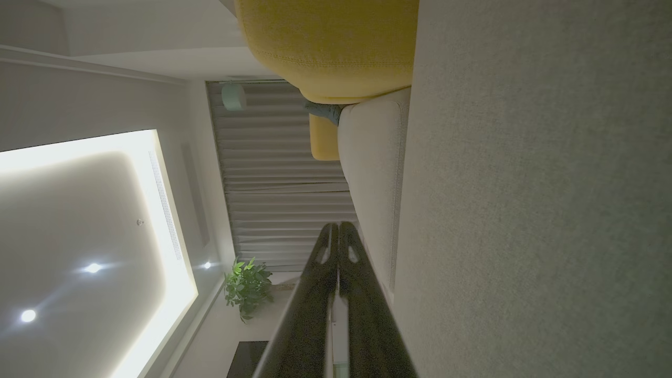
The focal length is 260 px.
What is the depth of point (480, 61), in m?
0.189
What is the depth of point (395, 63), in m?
0.492
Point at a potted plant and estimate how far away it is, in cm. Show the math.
Pixel: (247, 285)
Endpoints: (226, 303), (266, 270)
Size in pixels = √((266 − 226)² + (303 − 270)²) = 52 px
True size ≈ 73.5 cm
Depth = focal length × true size ÷ size in pixels = 260 × 73.5 ÷ 52 = 367.5 cm
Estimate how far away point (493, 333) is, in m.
0.185
